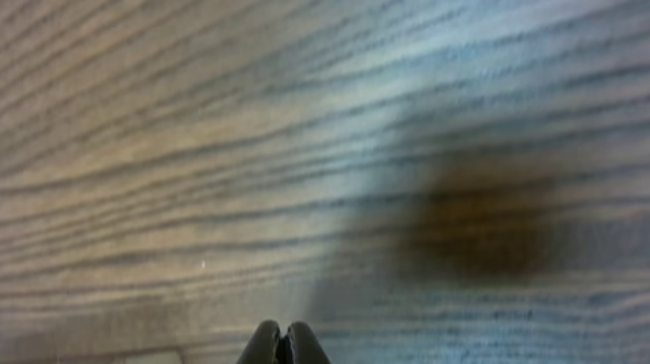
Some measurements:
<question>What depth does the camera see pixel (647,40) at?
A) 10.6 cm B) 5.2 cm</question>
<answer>A)</answer>
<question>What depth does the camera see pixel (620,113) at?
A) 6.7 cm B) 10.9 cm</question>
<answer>B)</answer>
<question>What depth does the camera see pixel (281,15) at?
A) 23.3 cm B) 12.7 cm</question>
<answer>B)</answer>
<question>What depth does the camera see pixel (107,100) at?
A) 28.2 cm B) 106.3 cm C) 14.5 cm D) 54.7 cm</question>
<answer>C)</answer>
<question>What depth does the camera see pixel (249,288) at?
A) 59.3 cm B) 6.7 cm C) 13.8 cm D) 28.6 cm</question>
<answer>C)</answer>
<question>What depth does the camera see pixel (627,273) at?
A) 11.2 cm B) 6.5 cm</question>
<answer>A)</answer>
